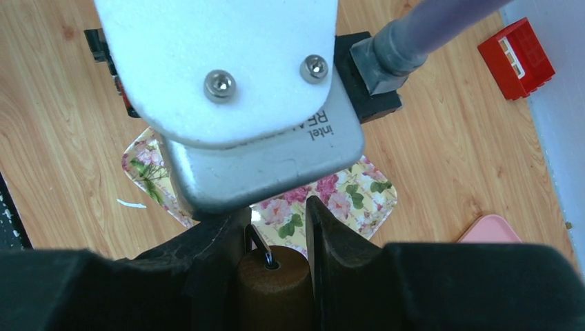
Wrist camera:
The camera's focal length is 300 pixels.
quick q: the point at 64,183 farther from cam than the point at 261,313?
Yep

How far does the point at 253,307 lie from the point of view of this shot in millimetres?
Approximately 93 mm

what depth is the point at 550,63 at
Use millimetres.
Approximately 436 mm

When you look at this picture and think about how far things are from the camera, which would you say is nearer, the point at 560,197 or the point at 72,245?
The point at 72,245

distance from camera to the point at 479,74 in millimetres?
Approximately 449 mm

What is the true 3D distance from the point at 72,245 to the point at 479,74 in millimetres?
Approximately 596 mm

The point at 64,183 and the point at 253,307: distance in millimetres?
Approximately 343 mm

